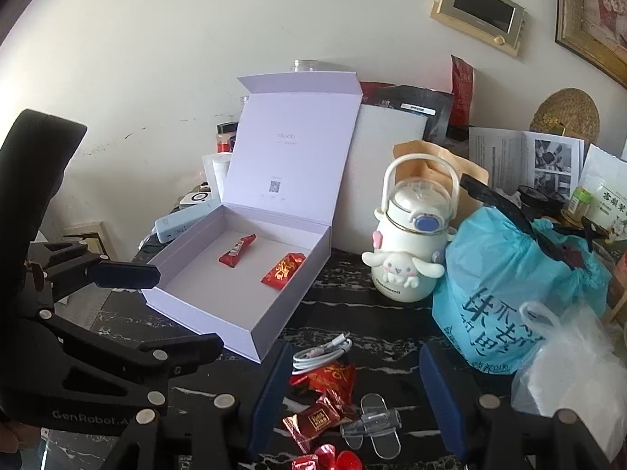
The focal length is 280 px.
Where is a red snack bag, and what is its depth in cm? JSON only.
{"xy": [279, 275], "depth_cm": 39.7}
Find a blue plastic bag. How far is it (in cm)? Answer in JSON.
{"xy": [498, 269], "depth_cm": 24.9}
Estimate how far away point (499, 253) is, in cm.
25.3
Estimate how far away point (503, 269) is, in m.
0.247
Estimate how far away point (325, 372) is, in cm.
27.2
